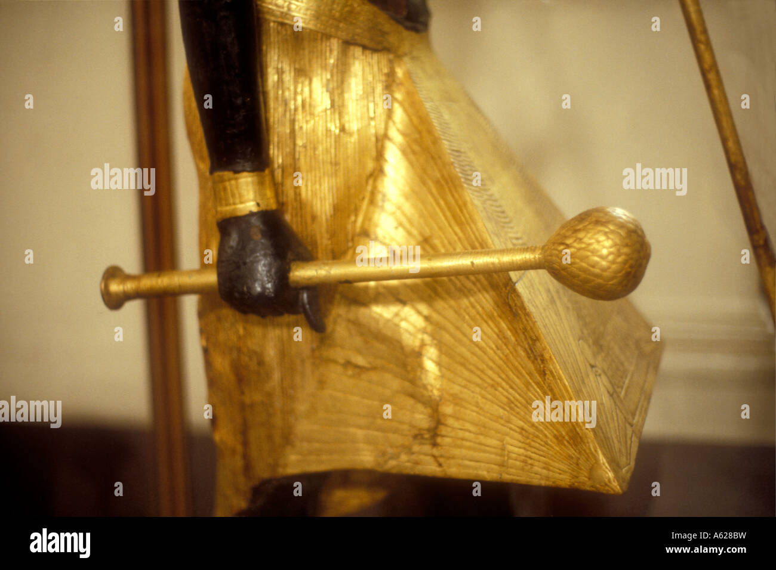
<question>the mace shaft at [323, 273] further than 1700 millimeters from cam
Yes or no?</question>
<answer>no</answer>
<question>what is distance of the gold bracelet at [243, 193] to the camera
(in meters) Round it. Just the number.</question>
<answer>0.99</answer>
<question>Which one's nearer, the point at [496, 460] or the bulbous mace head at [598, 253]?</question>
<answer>bulbous mace head at [598, 253]</answer>
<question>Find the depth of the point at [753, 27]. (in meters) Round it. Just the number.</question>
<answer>1.30</answer>
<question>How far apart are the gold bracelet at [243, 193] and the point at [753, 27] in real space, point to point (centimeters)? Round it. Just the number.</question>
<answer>86</answer>
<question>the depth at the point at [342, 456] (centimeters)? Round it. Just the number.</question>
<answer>104</answer>
